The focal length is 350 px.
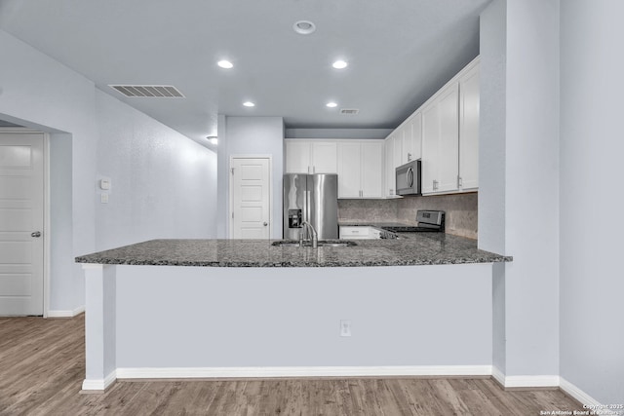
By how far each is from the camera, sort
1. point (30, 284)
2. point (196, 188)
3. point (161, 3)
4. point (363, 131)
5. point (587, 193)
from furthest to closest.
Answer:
point (196, 188) → point (363, 131) → point (30, 284) → point (161, 3) → point (587, 193)

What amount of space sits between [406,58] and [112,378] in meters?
3.42

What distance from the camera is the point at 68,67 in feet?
11.5

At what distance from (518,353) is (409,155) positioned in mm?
2543

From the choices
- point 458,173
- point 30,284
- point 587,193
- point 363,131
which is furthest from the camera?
point 363,131

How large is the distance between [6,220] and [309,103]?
144 inches

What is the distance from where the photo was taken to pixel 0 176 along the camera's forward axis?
378 cm

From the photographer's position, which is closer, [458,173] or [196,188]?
[458,173]

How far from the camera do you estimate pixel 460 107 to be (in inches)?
111

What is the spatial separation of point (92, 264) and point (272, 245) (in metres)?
1.21

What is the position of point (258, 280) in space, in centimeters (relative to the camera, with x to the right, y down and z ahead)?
(-36, 49, 238)

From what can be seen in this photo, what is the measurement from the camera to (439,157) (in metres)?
3.25

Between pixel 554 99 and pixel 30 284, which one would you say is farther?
pixel 30 284

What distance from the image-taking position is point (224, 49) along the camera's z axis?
299 centimetres

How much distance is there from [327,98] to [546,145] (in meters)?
2.65

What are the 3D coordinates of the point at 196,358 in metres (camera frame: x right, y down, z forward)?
(-0.78, 1.02, 2.37)

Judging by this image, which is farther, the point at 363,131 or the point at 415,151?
the point at 363,131

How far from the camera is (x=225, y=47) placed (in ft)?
9.71

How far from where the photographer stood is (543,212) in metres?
2.19

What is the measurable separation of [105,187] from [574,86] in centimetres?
459

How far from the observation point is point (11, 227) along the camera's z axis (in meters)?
3.77

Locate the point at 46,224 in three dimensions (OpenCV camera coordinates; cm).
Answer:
(-280, 17, 369)

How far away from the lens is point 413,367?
7.82ft
